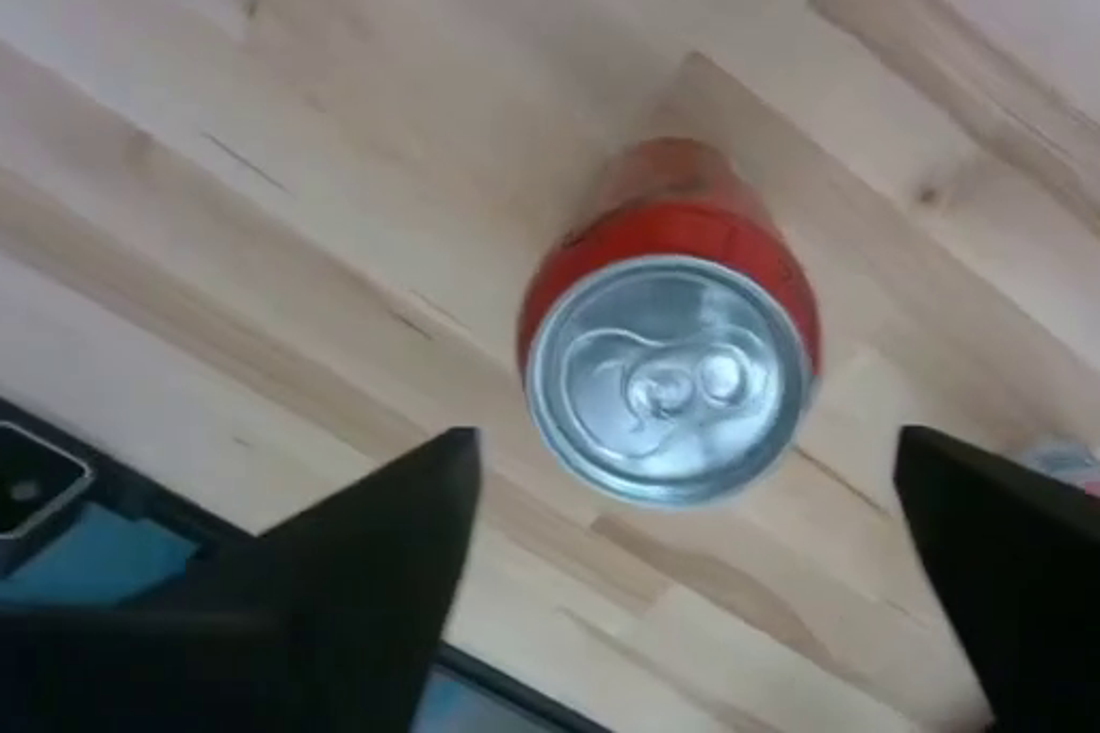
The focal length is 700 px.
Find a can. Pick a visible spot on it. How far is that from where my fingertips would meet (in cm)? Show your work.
Where the fingertips would meet: pixel (705, 463), depth ≈ 10.9 cm
Can: pixel (668, 316), depth ≈ 12.9 cm
Ahead = object depth − fingertip depth = 12.9 − 10.9 = 2.0 cm
Right of the fingertips ≈ -0.5 cm
Down from the fingertips ≈ -2.4 cm
Distance = √(ahead² + right² + down²) = √(2.0² + (-0.5)² + (-2.4)²) = 3.2 cm
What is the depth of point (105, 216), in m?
0.26
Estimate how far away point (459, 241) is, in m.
0.25
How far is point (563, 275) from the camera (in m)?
0.13
